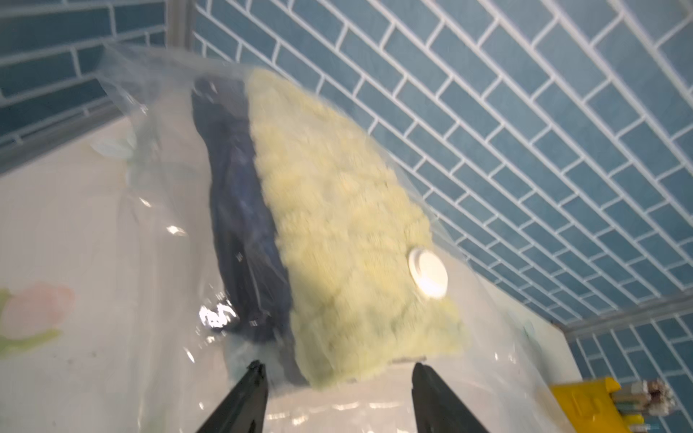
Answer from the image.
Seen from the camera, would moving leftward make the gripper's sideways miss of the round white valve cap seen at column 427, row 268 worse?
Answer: yes
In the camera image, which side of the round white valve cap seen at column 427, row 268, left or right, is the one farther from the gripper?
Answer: right
